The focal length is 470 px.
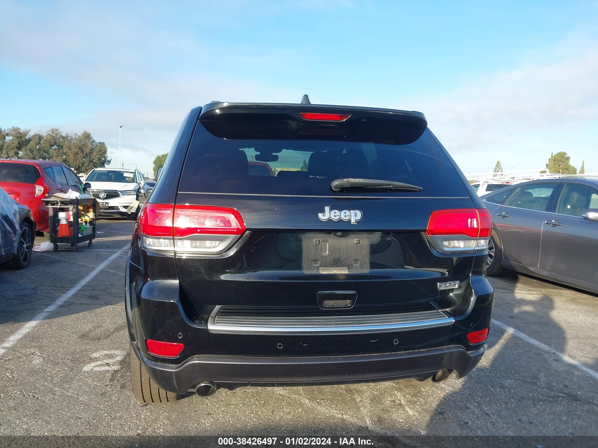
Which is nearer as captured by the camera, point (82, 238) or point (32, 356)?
point (32, 356)

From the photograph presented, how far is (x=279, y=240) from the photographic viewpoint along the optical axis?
2.35 meters

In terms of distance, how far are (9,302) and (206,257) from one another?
4108 mm

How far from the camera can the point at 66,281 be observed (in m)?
6.31

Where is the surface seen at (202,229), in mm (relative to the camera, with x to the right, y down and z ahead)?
(-471, 28, 2307)

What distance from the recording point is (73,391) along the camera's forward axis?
3168 millimetres

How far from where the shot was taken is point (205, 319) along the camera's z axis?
91.5 inches

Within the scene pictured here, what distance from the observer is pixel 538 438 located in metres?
2.77

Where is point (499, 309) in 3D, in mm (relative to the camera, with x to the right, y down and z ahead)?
(2314, 985, 5453)

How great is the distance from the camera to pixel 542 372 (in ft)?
12.2

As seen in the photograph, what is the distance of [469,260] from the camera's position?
8.50 feet

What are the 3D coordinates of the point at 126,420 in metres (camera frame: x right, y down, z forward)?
(-1.03, 1.17, 2.81)

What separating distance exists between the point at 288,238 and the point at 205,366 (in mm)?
739

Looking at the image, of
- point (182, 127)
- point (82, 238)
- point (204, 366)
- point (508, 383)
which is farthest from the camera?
point (82, 238)

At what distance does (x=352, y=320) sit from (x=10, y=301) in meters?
4.54

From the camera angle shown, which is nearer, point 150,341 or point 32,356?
point 150,341

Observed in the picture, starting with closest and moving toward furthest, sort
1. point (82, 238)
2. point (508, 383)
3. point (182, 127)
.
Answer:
point (182, 127), point (508, 383), point (82, 238)

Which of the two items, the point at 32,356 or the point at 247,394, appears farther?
the point at 32,356

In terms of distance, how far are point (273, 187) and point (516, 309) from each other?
4.26 meters

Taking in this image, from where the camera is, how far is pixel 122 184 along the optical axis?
1530cm

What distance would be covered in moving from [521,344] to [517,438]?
5.67 feet

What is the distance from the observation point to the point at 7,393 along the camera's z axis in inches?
123

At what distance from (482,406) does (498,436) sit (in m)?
0.36
